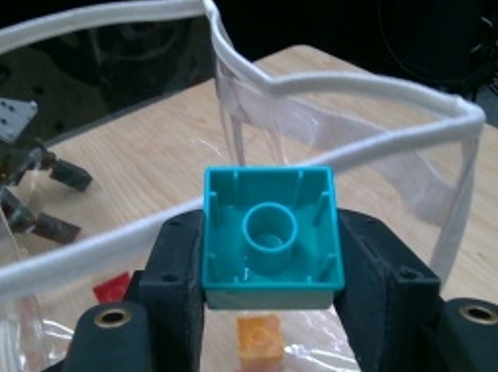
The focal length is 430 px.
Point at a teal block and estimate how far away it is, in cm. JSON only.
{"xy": [271, 257], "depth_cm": 9.6}
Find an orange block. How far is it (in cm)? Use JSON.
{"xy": [259, 343], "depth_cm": 29.9}
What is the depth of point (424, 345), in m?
0.072
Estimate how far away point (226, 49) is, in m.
0.214
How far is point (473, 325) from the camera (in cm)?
6.4
